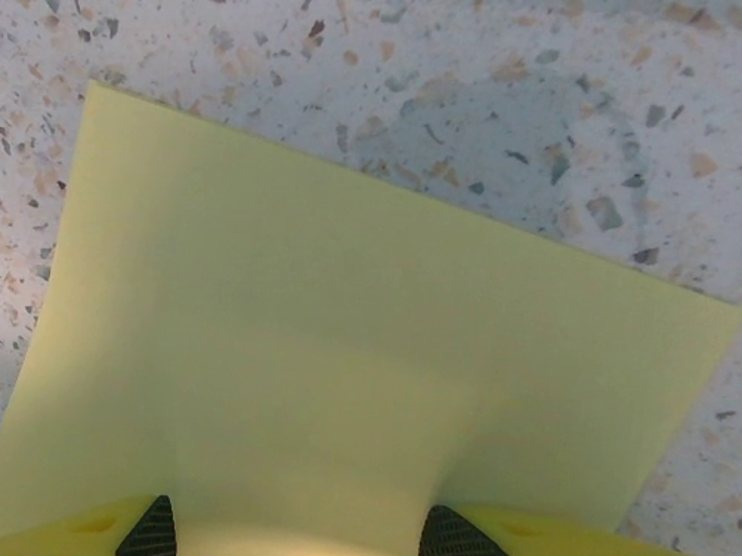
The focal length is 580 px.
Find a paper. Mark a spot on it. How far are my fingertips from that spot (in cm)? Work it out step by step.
Where the fingertips would meet: pixel (307, 525), depth: about 9.3 cm
Paper: pixel (286, 342), depth: about 8.7 cm
Forward = object depth - fingertip depth = 8.7 - 9.3 = -0.6 cm
Right of the fingertips: about -0.3 cm
Down from the fingertips: about -3.0 cm
Total distance = sqrt(forward^2 + right^2 + down^2) = sqrt((-0.6)^2 + (-0.3)^2 + (-3.0)^2) = 3.1 cm
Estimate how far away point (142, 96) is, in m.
0.085
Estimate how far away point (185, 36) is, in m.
0.082
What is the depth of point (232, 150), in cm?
8.3
